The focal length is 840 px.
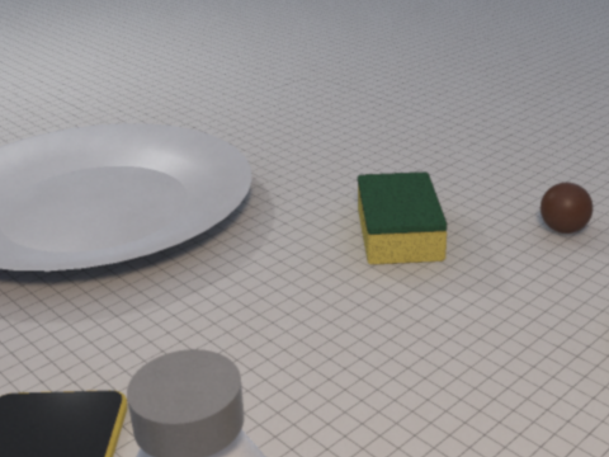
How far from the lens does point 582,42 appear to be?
106.2 centimetres

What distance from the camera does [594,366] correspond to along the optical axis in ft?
1.651

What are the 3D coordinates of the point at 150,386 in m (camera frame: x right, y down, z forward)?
(-0.041, 0.042, 0.225)

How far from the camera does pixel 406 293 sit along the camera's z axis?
57.9 centimetres

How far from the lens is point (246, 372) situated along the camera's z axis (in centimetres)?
51.3

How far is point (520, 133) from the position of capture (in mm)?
812

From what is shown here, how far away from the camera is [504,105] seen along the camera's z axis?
0.878 metres

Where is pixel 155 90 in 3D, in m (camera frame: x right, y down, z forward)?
(-0.168, -0.156, 0.951)

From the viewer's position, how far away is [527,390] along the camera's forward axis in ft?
1.599

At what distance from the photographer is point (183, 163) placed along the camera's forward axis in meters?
0.757

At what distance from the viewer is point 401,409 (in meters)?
0.478

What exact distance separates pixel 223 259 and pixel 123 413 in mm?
175

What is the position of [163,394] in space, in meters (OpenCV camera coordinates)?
(-0.037, 0.043, 0.222)
